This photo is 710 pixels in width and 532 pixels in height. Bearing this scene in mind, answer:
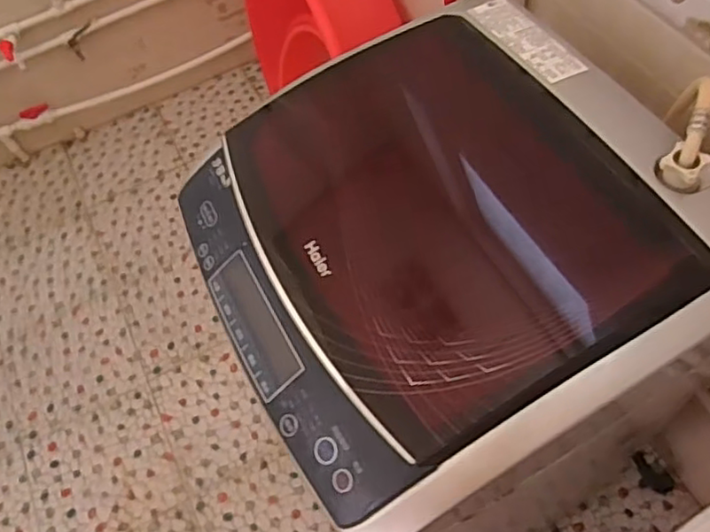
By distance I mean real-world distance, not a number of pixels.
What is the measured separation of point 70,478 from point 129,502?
0.500 ft

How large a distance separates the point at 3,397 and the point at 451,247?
122.3 cm

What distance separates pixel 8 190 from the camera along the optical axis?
1961 mm

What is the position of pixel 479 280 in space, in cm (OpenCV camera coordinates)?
(19.5, 2.1, 99.2)

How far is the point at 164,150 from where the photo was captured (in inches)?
78.83

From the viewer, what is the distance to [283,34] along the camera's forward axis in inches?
67.78

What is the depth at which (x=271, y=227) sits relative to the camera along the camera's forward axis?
669mm

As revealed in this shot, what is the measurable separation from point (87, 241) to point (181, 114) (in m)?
0.521

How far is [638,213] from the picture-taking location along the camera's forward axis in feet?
1.971

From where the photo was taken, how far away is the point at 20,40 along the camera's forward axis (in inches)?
66.60

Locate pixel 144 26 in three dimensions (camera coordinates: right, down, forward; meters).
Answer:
(-0.609, -0.699, 1.859)

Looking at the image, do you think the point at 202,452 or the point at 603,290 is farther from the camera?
the point at 202,452

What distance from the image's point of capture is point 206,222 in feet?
2.403

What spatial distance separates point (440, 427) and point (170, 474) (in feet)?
3.606

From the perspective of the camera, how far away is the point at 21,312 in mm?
1735

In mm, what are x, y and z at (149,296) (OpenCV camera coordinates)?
(-536, 78, 1714)

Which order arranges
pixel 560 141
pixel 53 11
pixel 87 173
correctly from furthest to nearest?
pixel 87 173
pixel 53 11
pixel 560 141

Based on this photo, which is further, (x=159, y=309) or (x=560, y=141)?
(x=159, y=309)

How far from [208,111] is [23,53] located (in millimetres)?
544

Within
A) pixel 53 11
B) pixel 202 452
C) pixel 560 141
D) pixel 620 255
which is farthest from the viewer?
pixel 53 11

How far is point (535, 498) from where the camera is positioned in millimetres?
1316

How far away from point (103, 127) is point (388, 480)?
5.984ft

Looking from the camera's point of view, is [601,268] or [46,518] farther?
[46,518]
